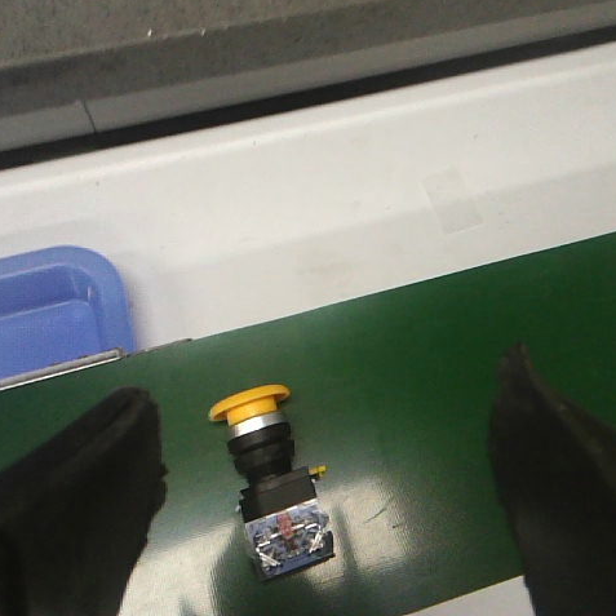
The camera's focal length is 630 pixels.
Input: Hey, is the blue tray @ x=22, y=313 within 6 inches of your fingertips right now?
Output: no
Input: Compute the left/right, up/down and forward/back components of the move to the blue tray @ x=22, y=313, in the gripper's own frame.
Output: left: 6.8 inches, down: 3.0 inches, forward: 9.8 inches
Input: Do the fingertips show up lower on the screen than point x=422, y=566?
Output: no
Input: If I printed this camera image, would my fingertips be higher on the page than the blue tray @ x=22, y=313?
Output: no
